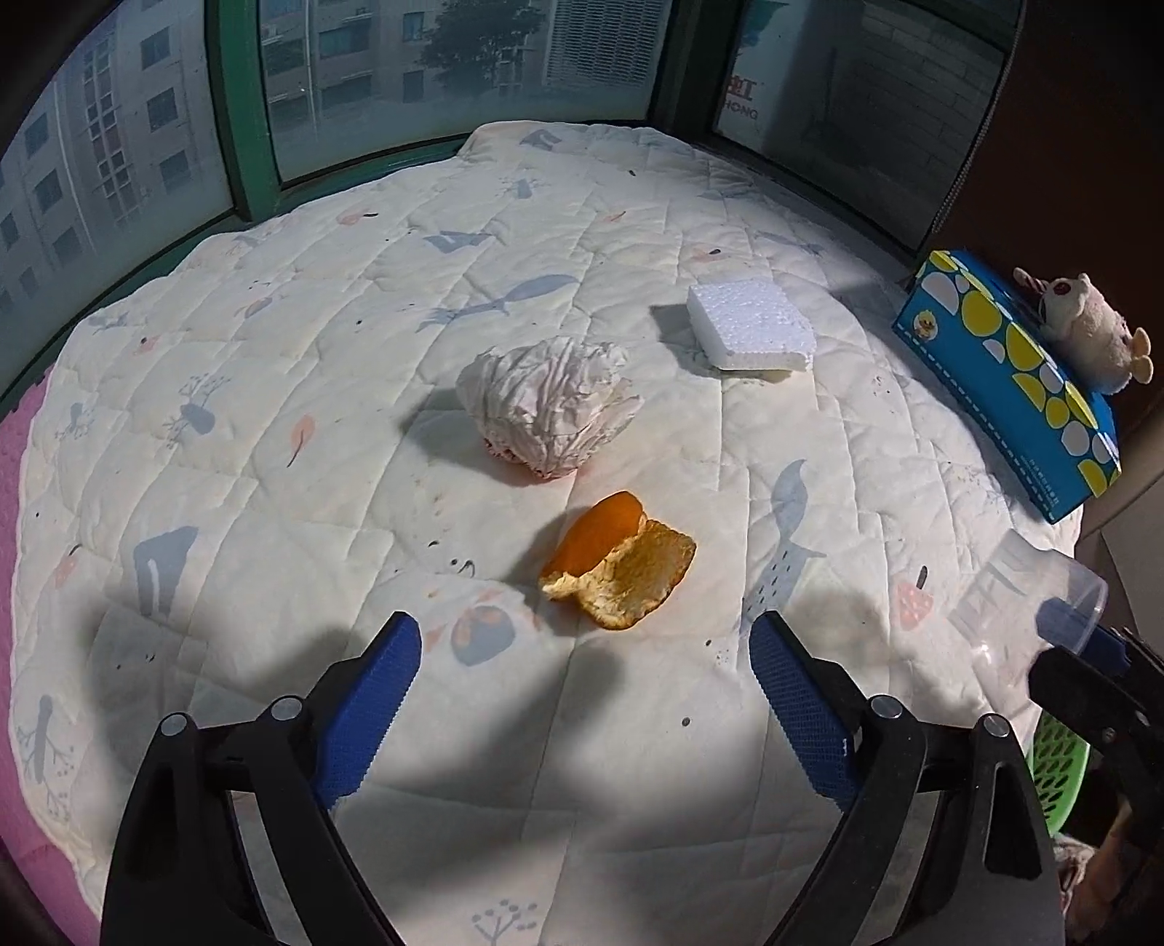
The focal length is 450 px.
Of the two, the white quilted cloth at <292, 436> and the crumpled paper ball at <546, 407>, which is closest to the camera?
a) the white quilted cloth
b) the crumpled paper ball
b)
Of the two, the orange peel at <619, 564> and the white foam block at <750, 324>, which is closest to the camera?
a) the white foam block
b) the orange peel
b)
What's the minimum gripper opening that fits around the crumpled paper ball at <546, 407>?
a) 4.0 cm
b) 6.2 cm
b)
